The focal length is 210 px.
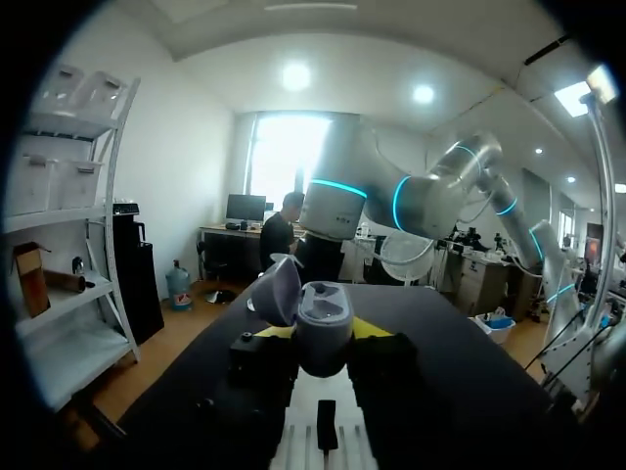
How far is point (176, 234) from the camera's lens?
1.84 m

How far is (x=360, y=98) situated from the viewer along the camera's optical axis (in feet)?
7.19

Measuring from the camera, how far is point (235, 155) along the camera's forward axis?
109.79 inches

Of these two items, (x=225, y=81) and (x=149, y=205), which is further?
(x=225, y=81)

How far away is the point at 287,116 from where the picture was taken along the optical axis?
8.850 feet

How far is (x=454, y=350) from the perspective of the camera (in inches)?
12.94

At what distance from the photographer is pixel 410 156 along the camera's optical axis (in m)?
2.78

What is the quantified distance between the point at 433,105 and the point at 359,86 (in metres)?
1.02

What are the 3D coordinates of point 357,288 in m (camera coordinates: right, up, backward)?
(0.125, -0.173, -0.712)

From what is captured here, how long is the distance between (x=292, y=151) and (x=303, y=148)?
0.16 meters

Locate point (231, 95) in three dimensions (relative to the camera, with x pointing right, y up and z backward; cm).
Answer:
(-122.9, 194.5, -207.8)

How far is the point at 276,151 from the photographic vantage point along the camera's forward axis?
2.81 metres

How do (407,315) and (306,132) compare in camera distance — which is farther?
(306,132)

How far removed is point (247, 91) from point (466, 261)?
10.651 feet

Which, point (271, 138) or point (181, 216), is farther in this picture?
point (271, 138)

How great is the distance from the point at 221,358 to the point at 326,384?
0.603ft

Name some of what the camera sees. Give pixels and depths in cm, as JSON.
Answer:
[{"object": "case", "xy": [322, 328], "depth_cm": 7.9}]

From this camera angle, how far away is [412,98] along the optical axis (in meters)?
1.97
